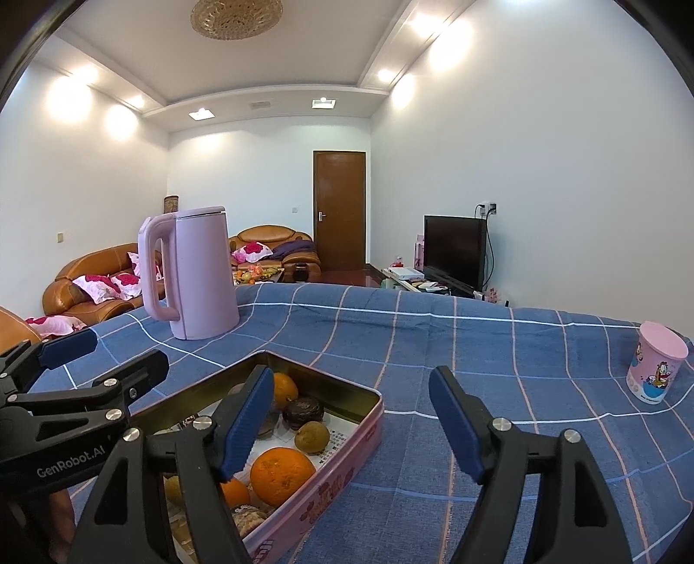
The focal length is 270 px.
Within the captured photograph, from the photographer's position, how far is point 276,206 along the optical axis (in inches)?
156.87

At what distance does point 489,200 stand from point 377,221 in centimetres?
263.2

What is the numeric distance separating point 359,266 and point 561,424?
442.0 centimetres

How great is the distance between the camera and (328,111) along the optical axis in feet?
11.69

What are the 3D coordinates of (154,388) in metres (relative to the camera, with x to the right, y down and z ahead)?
(-0.238, 0.109, 0.245)

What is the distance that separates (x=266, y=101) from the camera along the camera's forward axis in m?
3.00

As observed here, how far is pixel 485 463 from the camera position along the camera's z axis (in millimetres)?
63

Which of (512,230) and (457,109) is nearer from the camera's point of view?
(512,230)

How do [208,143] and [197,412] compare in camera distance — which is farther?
[208,143]

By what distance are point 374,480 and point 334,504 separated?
37 mm

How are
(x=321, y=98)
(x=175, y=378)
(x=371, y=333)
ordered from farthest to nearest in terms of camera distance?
(x=321, y=98), (x=371, y=333), (x=175, y=378)

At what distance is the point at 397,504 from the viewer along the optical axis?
0.14 m

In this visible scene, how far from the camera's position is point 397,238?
317.7cm

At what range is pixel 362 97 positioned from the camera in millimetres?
3051

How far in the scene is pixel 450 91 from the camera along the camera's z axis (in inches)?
62.66

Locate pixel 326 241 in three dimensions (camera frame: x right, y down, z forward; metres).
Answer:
(-0.395, -0.938, 4.325)

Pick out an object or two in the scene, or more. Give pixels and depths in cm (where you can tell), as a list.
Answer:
- pink rectangular metal tin [347,437]
- tabletop [455,348]: 34.1 cm
- pink printed cup [656,369]

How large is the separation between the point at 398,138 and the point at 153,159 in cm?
375.7
